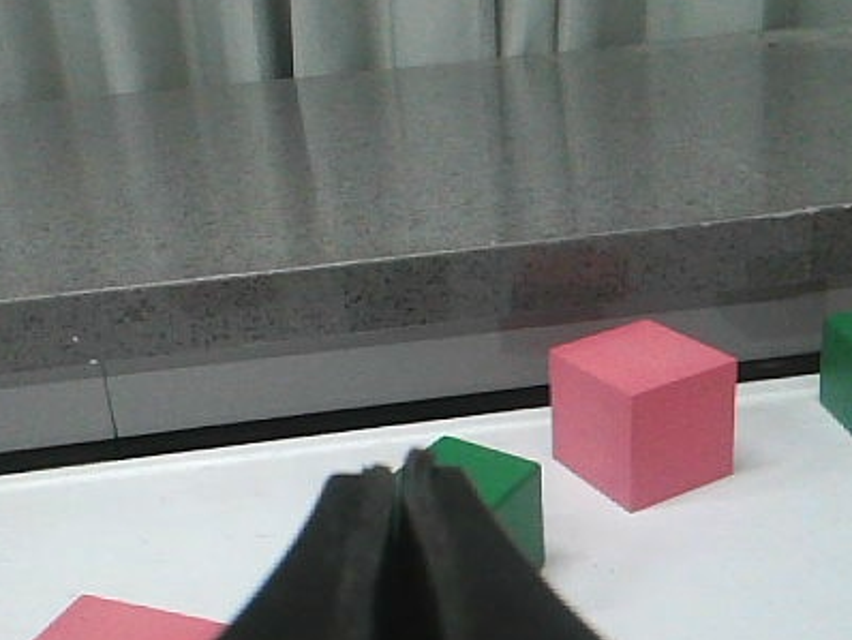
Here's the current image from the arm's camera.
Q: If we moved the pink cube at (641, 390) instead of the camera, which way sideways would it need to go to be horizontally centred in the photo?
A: left
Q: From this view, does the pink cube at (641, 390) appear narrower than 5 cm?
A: no
